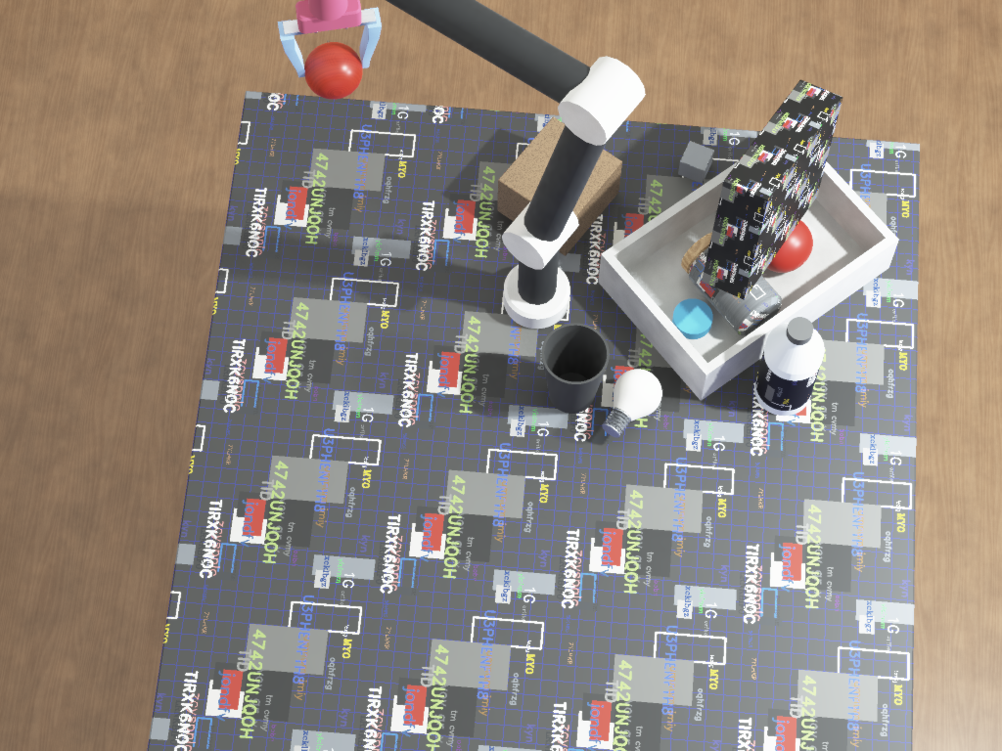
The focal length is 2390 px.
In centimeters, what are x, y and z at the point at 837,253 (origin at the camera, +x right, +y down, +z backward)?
(41.6, -15.1, -295.7)

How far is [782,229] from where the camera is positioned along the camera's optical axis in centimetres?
282.3

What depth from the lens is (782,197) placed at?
108.00 inches

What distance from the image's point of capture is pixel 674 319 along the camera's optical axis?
289.9cm

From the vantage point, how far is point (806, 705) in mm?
2718

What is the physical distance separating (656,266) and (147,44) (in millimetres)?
1422

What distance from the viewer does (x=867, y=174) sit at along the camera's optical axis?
118.40 inches

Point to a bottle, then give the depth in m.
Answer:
(789,367), 2.755 m

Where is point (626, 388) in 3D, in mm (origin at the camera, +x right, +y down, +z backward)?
(148, 16, -2822)

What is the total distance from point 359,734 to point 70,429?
3.992 feet

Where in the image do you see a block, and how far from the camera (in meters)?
(696, 161), 2.974 meters

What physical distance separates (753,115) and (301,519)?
4.910 feet

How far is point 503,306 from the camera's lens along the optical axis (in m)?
2.924

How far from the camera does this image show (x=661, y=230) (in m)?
2.909

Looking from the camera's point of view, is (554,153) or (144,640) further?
(144,640)

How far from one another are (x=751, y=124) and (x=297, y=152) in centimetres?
120.4

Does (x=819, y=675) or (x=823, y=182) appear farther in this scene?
(x=823, y=182)

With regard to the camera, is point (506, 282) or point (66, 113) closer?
point (506, 282)

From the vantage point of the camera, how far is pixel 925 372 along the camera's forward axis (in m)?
3.812
